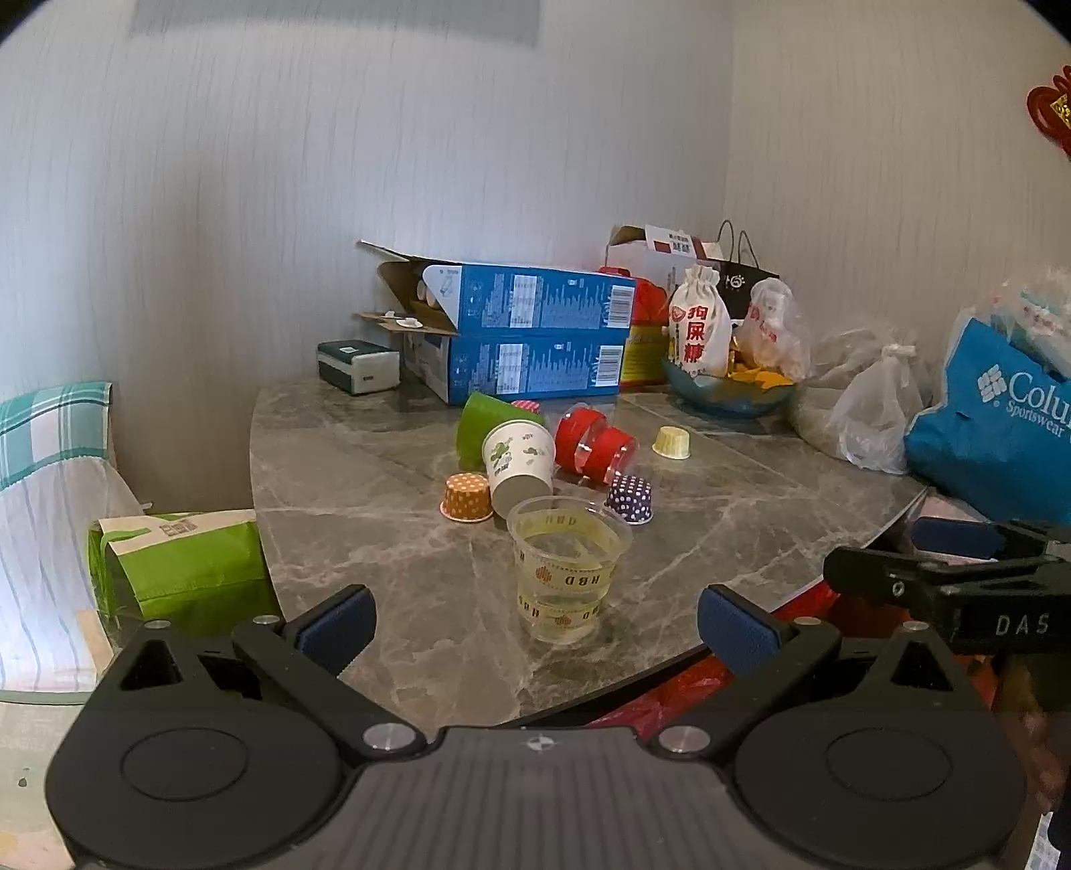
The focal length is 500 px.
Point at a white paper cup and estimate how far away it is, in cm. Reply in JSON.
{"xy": [519, 448], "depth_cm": 42.8}
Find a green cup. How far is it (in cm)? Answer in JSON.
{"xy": [485, 412], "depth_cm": 49.8}
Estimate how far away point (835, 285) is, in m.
0.920
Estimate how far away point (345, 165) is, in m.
0.675
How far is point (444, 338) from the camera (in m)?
0.672
